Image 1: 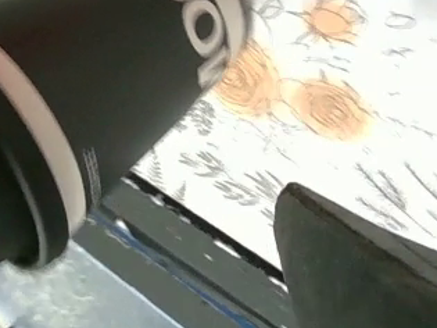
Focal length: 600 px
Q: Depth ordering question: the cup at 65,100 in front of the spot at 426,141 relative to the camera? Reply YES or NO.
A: YES
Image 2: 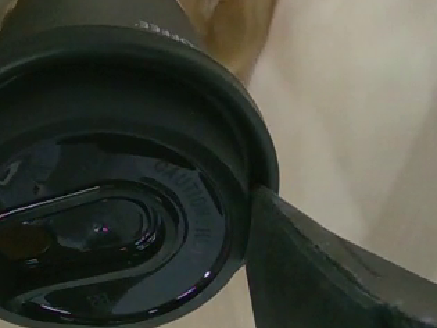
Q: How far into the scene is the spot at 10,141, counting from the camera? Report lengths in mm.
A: 117 millimeters, roughly.
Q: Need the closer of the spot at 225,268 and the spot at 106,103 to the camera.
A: The closer one is the spot at 106,103.
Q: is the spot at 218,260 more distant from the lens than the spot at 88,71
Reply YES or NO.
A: YES
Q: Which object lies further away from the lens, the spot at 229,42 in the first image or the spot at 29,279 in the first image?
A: The spot at 29,279 in the first image, I'd say.
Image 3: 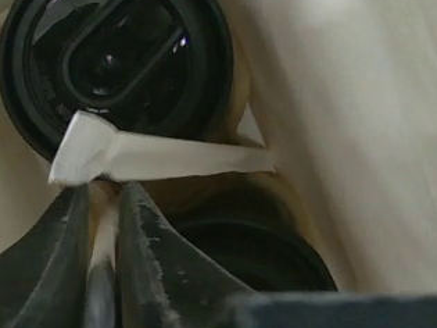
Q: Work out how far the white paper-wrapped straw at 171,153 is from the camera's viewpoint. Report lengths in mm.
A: Roughly 181 millimeters.
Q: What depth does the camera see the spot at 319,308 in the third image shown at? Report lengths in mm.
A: It's about 36 millimeters away.
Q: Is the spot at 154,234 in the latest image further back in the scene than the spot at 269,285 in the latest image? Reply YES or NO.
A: NO
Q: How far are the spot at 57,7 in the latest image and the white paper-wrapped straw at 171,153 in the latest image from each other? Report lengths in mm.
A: 75 millimeters or so.
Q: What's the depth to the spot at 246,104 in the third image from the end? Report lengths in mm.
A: About 260 millimeters.
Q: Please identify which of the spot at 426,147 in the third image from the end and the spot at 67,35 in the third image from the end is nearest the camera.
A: The closer one is the spot at 67,35 in the third image from the end.
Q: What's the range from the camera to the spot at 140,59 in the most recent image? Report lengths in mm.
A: Maybe 210 millimeters.
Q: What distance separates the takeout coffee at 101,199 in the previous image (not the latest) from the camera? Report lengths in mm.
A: Approximately 132 millimeters.
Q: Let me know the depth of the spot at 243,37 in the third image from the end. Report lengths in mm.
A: Maybe 236 millimeters.
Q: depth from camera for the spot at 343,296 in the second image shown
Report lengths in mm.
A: Somewhere near 87 millimeters.
